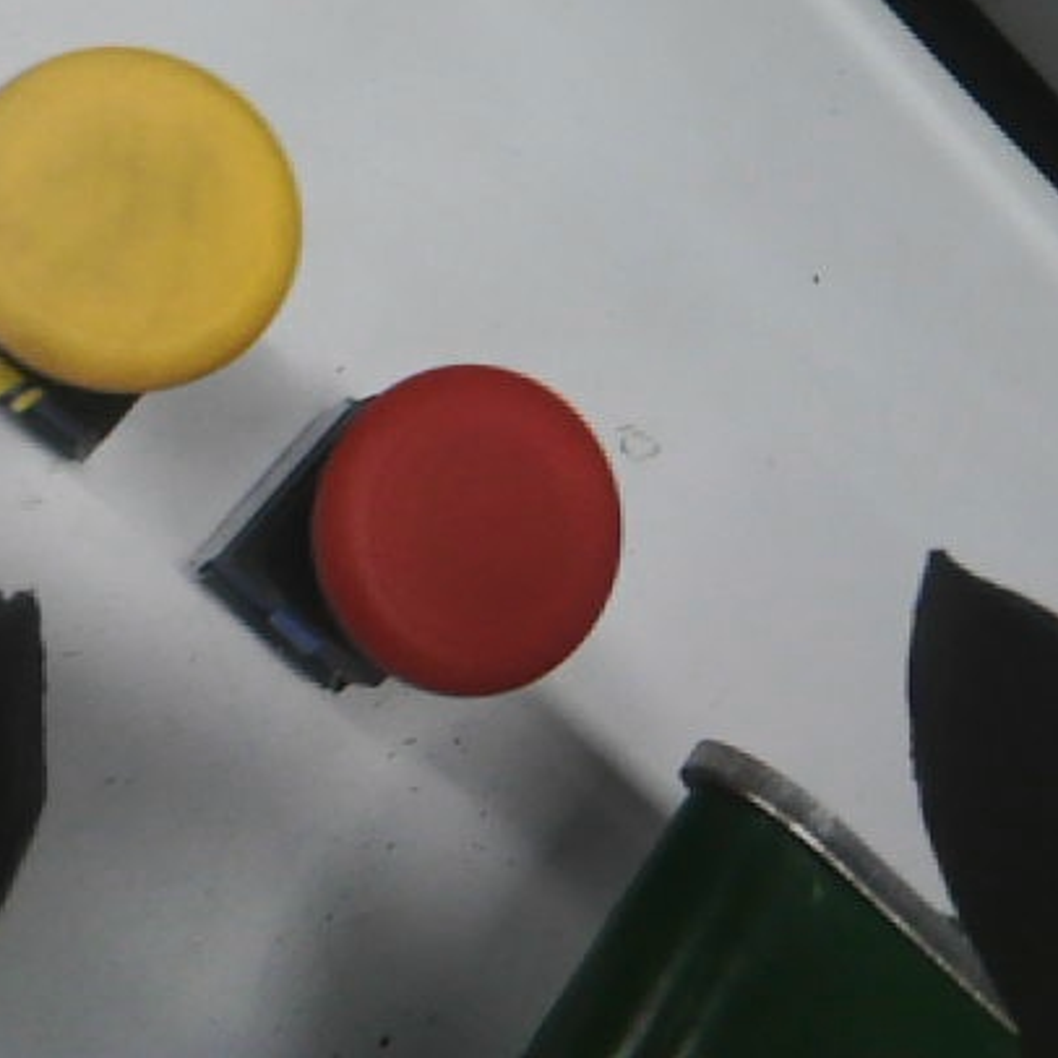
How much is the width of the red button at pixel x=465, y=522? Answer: Around 0.037 metres.
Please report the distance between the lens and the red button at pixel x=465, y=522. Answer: Around 0.149 metres.
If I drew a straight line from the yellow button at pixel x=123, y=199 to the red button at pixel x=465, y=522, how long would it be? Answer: Around 0.052 metres.
